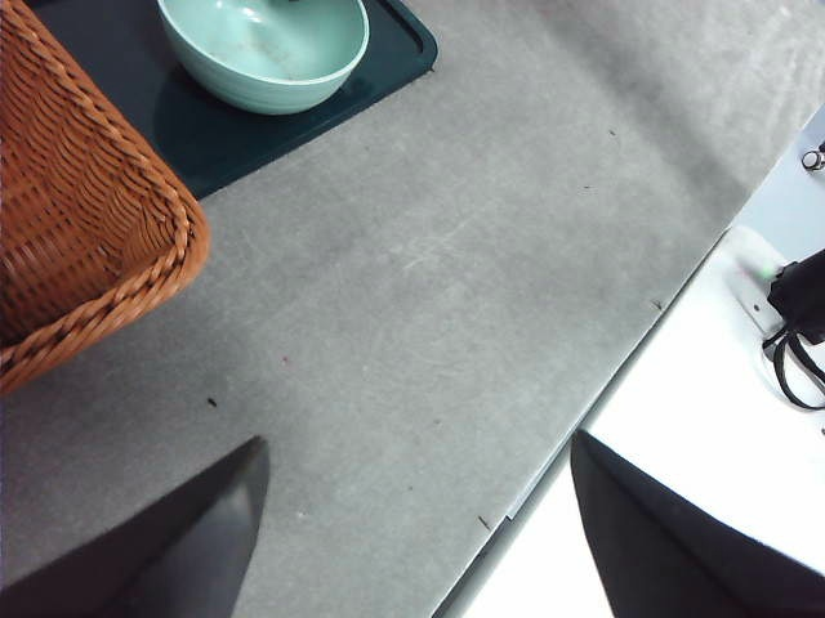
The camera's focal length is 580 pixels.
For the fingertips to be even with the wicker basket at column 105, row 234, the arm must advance 19 cm.
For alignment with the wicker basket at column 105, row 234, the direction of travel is left.
